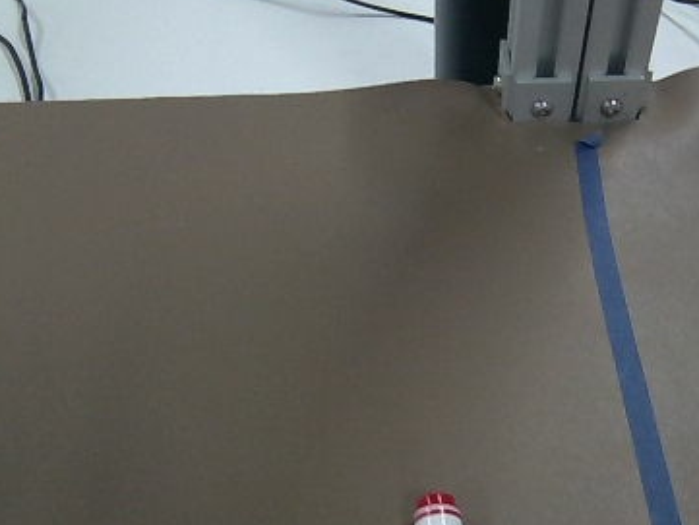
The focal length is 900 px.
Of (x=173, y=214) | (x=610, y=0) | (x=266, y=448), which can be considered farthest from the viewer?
(x=173, y=214)

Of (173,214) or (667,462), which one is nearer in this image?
(667,462)

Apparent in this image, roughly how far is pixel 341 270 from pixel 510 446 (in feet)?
0.346

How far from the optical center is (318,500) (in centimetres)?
30.7

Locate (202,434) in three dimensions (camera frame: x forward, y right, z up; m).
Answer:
(0.328, -0.053, -0.062)

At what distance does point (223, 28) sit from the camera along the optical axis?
2.240ft

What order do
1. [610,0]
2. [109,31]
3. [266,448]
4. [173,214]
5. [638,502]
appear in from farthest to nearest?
[109,31]
[173,214]
[610,0]
[266,448]
[638,502]

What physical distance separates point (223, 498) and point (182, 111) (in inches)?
8.28

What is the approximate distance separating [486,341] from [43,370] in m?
0.170

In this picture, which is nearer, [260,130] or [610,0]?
[610,0]

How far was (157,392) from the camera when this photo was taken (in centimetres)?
34.2

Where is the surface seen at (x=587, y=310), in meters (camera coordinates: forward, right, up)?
(0.353, 0.095, -0.019)

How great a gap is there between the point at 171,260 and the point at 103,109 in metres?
0.109

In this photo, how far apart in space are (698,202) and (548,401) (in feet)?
0.420

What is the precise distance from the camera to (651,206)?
388 mm

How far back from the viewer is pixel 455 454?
31.5cm

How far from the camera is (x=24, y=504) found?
315 millimetres

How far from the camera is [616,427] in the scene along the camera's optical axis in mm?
318

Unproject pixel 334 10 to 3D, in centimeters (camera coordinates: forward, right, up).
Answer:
(69.2, -1.1, 19.0)

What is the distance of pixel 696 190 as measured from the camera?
0.393 m

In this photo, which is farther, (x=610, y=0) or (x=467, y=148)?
(x=467, y=148)

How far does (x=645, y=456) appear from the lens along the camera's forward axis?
309mm
